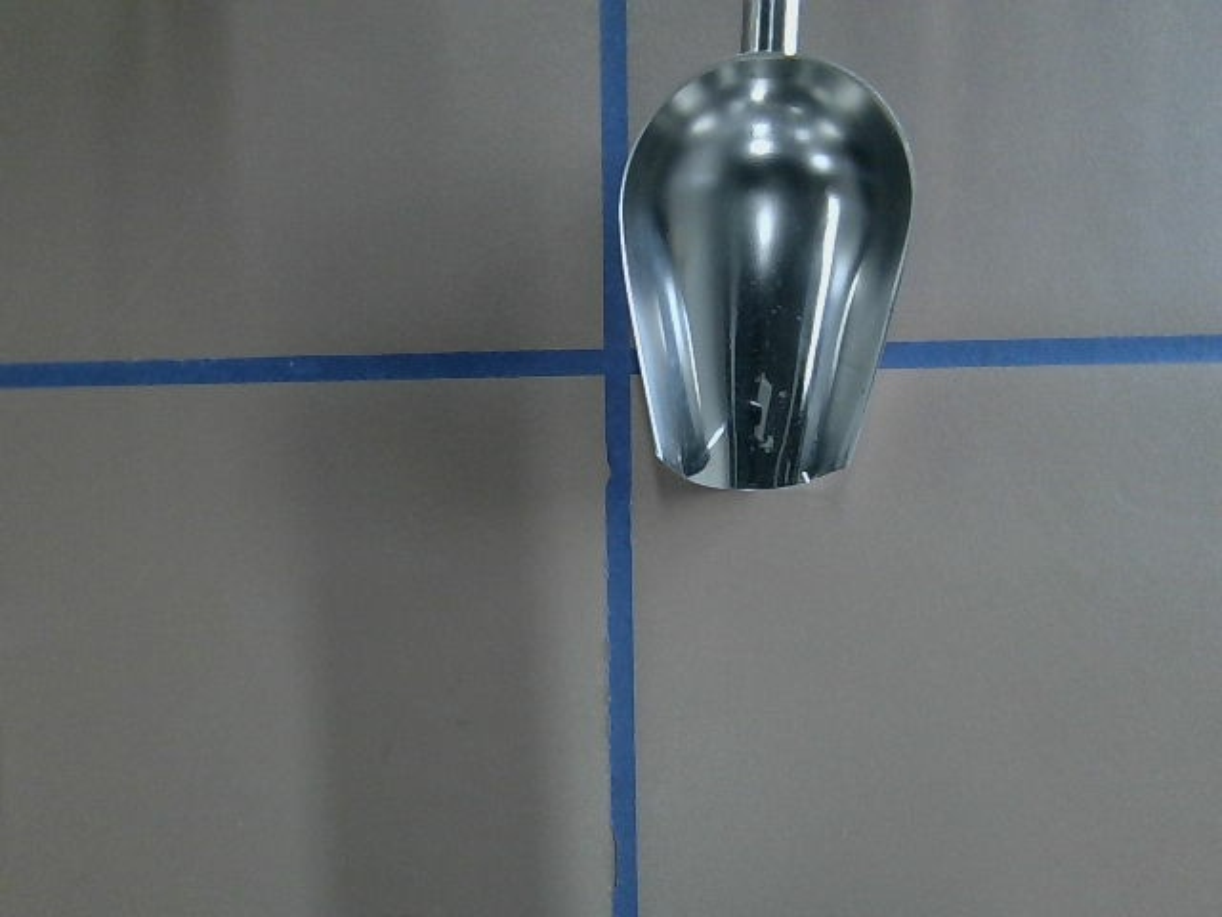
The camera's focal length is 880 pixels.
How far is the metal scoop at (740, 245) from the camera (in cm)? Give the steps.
True size ~ 9.7 cm
Endpoints: (621, 245), (905, 245)
Apparent size = 905 - 621 = 284 px
Depth = focal length * true size / apparent size = 880 * 9.7 / 284 = 30.1 cm
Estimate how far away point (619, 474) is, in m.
0.339
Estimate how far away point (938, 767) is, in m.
0.337
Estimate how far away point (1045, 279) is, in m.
0.329
